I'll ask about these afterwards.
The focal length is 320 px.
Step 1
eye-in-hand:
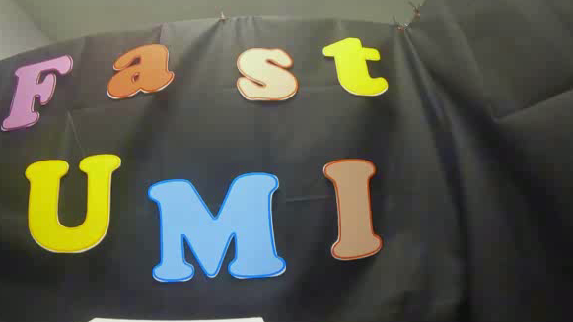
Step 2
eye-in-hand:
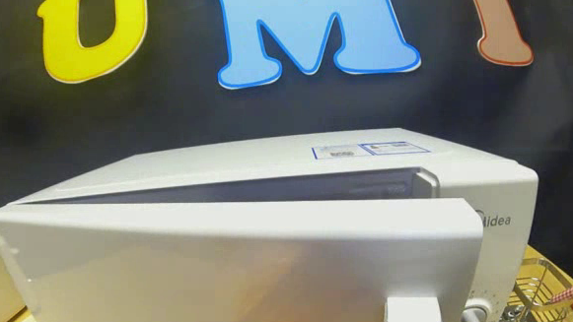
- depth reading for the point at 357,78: 0.53 m
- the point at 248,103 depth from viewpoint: 0.55 m
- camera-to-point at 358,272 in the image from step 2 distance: 0.11 m
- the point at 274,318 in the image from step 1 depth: 0.72 m
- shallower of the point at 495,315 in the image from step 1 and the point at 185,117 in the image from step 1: the point at 495,315 in the image from step 1
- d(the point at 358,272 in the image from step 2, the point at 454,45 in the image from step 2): 0.55 m
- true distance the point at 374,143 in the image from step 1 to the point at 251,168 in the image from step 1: 0.36 m
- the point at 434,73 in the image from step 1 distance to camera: 0.94 m
